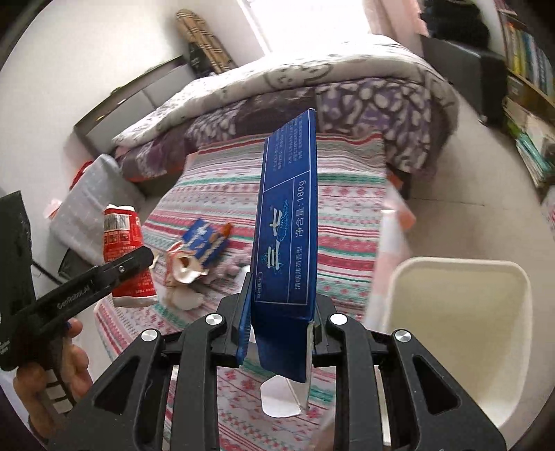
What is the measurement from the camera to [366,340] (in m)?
0.06

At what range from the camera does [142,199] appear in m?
1.37

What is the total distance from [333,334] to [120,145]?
186.9 cm

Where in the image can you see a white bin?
[458,333]

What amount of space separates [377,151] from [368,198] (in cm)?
14.9

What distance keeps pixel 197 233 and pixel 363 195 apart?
0.29 meters

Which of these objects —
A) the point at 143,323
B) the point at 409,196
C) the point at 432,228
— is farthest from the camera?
the point at 409,196

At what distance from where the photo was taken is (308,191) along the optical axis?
0.310ft

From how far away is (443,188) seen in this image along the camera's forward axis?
547 mm

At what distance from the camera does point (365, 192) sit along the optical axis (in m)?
0.32

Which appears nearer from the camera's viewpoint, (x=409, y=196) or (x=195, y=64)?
(x=409, y=196)

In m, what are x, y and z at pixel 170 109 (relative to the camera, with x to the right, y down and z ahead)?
(-0.872, -0.953, 1.390)

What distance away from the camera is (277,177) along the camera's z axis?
0.376 ft

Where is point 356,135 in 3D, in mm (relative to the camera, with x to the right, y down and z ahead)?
(184, -214, 445)

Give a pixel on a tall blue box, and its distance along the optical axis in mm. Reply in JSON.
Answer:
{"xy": [288, 226], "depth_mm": 99}

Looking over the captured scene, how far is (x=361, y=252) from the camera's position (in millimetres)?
262

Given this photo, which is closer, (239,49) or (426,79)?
(426,79)

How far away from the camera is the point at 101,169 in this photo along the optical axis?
1.06 metres

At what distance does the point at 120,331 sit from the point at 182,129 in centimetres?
78.2
